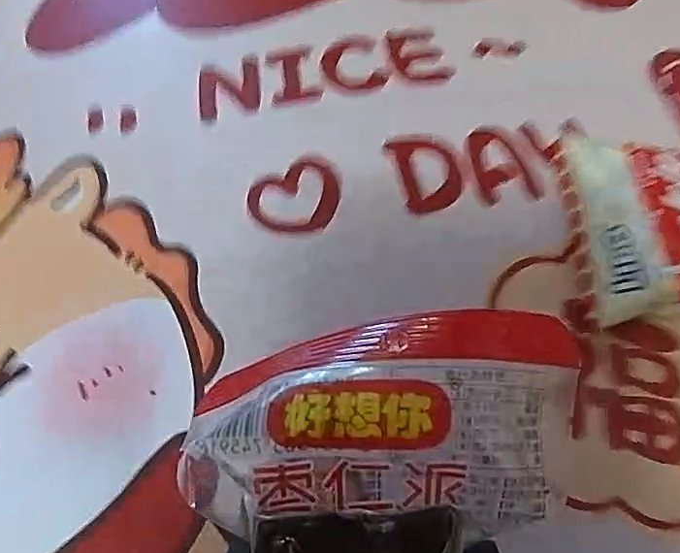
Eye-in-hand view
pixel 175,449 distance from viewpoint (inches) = 5.9
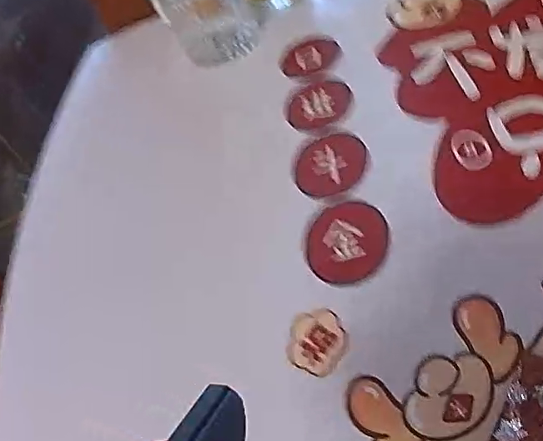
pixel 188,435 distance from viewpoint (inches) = 3.7
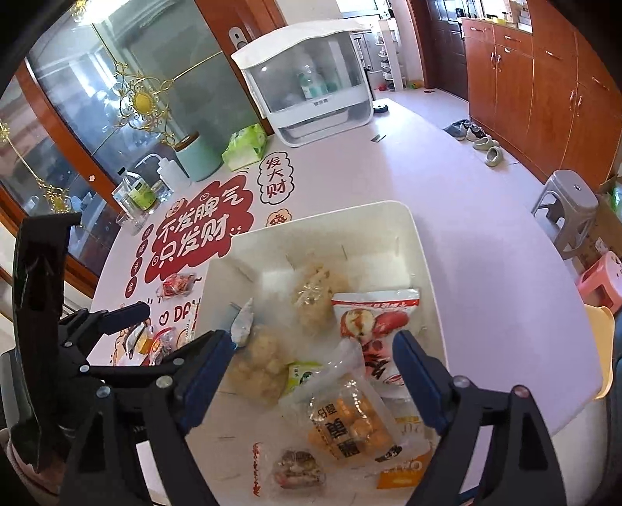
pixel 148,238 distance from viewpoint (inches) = 22.7
